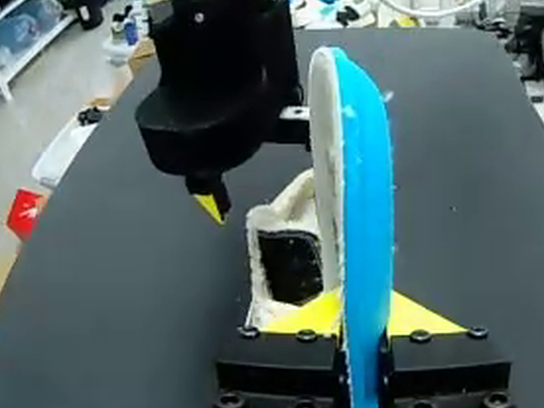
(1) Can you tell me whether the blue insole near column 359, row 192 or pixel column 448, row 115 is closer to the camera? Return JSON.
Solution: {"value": "blue insole near column 359, row 192"}
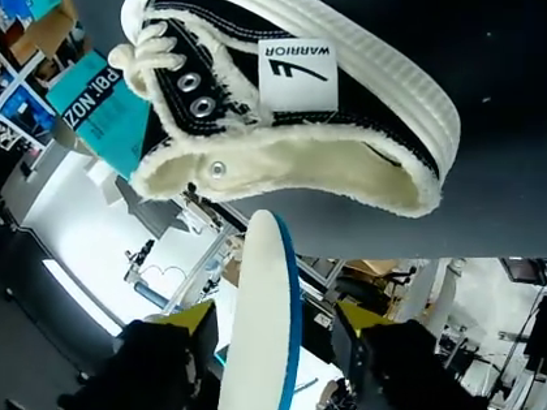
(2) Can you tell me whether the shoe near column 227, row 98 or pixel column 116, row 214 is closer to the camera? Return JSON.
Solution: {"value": "shoe near column 227, row 98"}
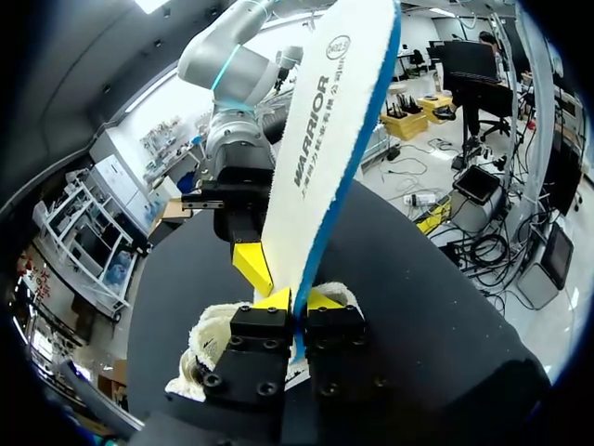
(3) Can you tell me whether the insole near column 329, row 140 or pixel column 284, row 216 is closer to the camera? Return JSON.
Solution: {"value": "insole near column 329, row 140"}
